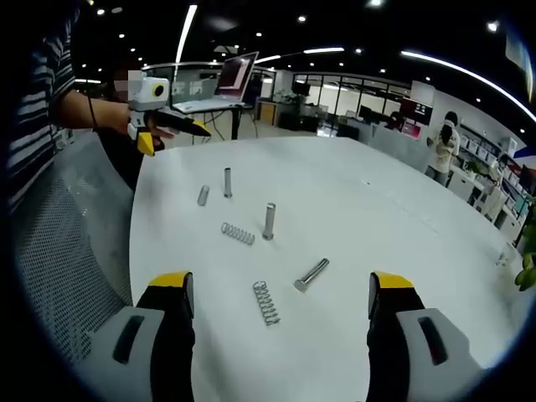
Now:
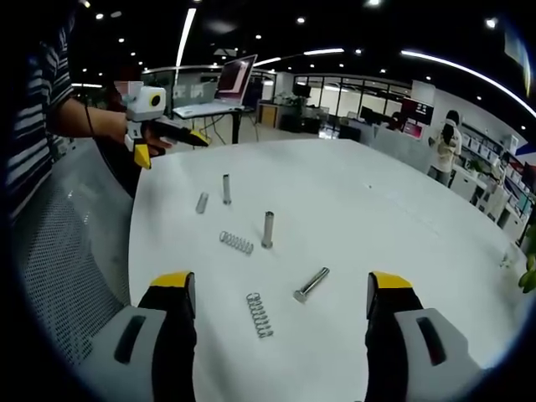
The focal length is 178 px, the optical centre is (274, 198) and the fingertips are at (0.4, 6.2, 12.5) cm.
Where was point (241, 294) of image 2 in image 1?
[246, 284]
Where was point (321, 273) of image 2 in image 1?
[321, 264]
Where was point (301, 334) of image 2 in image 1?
[303, 323]
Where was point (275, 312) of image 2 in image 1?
[280, 301]
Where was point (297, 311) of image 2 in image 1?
[298, 301]
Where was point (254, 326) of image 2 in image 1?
[261, 314]
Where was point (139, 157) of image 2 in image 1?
[142, 144]
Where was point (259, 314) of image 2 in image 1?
[265, 302]
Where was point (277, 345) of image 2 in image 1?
[280, 335]
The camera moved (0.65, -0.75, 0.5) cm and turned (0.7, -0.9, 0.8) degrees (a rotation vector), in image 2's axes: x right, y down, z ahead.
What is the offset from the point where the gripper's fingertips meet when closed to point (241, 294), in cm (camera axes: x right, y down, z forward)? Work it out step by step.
Match in image 1: (246, 284)
Lens distortion: too large to triangulate
Estimated depth ≈ 18.4 cm
Right of the camera ≈ -3.9 cm
Down from the camera ≈ 11.2 cm
Offset = (right, down, depth) - fingertips = (-3.9, 11.2, 18.4) - (0.4, 6.2, 12.5) = (-4.3, 5.0, 5.9) cm
Between the fingers? no
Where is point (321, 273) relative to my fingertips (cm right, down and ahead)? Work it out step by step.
Match in image 1: (321, 264)
Lens distortion: small
With the camera's turn undone = (321, 264) rotated by (-0.7, 0.9, -0.8) degrees = (325, 266)
Parallax in y = 266 - 273 = -7 px, too small to triangulate
Estimated depth ≈ 21.4 cm
Right of the camera ≈ 6.1 cm
Down from the camera ≈ 9.9 cm
Offset = (right, down, depth) - fingertips = (6.1, 9.9, 21.4) - (0.4, 6.2, 12.5) = (5.7, 3.7, 8.9) cm
Between the fingers? no
